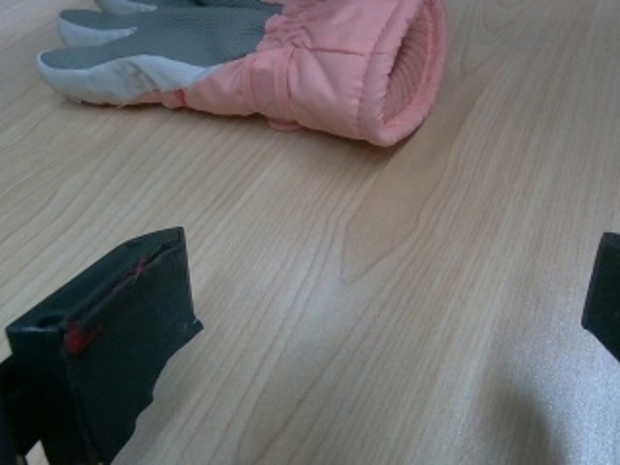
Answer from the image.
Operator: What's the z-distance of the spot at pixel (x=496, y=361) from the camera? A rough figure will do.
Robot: about 111 mm
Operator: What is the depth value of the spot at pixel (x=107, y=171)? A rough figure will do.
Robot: about 189 mm
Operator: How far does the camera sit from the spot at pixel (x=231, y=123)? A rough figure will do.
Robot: about 199 mm
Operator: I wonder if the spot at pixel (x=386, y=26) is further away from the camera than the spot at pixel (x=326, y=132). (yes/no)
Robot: no
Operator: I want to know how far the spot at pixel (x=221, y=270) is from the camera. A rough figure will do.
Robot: about 146 mm
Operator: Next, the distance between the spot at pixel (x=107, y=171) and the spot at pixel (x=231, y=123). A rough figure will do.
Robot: about 57 mm
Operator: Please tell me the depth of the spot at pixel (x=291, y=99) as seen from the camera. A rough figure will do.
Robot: about 167 mm
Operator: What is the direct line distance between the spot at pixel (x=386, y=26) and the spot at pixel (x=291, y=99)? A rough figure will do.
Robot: about 45 mm
